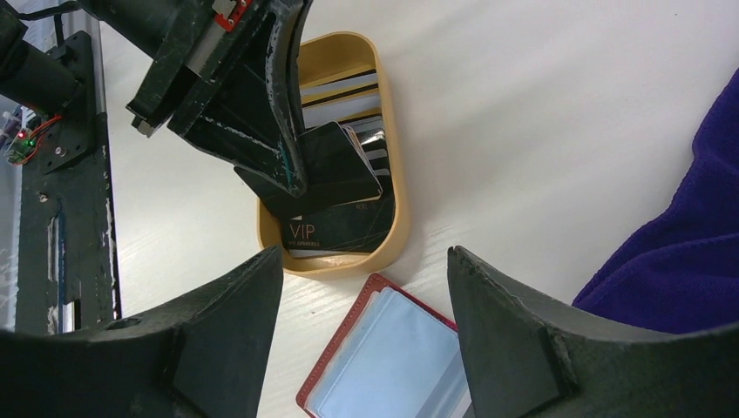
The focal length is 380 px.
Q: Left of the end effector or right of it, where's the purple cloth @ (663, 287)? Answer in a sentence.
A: To grasp the purple cloth @ (663, 287), the jaws have to slide right.
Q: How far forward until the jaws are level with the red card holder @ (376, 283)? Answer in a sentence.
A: Ignoring sideways offset, the red card holder @ (376, 283) is ahead of the fingertips along the gripper's pointing direction by 4.6 cm.
